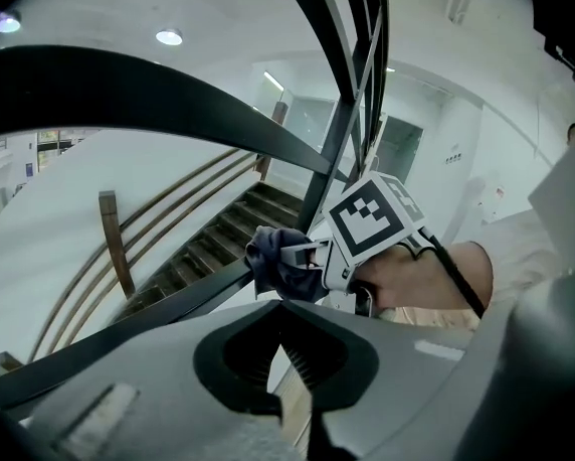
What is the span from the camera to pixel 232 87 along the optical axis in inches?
87.93

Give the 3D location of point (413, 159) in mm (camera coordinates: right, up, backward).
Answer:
(2792, 1528, -2647)

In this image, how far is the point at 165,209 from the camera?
123.0 centimetres

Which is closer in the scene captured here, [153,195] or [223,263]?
[153,195]

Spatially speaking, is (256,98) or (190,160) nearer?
(190,160)

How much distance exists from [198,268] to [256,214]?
0.925 m

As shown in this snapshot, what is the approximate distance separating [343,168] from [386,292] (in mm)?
3728

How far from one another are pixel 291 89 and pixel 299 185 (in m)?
2.616

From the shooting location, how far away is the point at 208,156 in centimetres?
140.7

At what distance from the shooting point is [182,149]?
1.135 meters

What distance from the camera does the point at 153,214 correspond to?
3.741 feet

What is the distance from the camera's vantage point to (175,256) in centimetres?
146.0

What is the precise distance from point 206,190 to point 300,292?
1727 mm

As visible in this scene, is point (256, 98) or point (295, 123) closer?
point (256, 98)

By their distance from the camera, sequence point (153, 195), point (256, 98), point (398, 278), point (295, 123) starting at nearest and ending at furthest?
1. point (398, 278)
2. point (153, 195)
3. point (256, 98)
4. point (295, 123)

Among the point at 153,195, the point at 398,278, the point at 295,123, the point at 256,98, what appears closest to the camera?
the point at 398,278

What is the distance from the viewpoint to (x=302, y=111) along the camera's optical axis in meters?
3.417

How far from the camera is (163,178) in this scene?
1104 mm

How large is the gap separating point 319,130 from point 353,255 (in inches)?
165.08

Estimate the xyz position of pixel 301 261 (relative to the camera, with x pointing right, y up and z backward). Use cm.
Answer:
(1.8, -4.1, -20.4)

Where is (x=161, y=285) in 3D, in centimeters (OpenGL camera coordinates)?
(-133.8, -60.0, -128.5)

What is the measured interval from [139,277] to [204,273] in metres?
0.738

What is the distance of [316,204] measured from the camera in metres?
0.349
